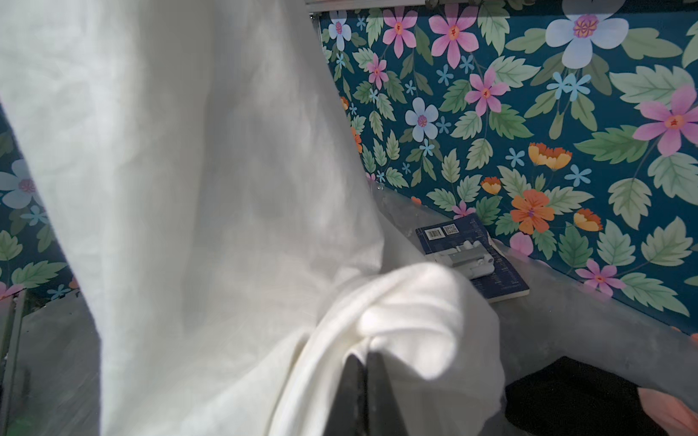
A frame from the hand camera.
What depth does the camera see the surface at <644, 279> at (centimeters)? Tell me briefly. The camera sees the surface at <644, 279> at a depth of 40.6 cm.
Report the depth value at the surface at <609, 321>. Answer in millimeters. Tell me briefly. From where the picture was taken, the surface at <609, 321> is about 402 mm away.
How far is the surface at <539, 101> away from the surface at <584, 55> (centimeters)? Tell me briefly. The real-world distance between the surface at <539, 101> and the surface at <584, 55> is approximately 7.4 cm.
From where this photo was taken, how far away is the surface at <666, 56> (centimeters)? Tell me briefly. Along the camera's viewing axis, the surface at <666, 56> is 29.9 cm out.
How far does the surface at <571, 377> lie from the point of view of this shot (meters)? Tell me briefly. The z-distance from the camera to the surface at <571, 377> is 0.327 m.
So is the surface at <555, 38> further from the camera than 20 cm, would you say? Yep
